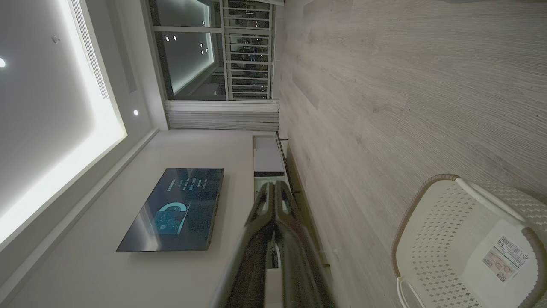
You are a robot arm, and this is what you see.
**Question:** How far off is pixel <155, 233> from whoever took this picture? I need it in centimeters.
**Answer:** Estimated at 187.8 cm.

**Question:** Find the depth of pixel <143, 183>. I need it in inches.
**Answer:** 103.6 in or so.

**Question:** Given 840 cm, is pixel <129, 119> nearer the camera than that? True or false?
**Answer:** True

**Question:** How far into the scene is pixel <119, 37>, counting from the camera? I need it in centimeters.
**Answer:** Somewhere near 357.8 cm.

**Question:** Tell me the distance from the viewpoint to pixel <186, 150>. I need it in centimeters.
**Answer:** Roughly 346.0 cm from the viewpoint.

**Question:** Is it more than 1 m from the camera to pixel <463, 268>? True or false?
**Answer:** False

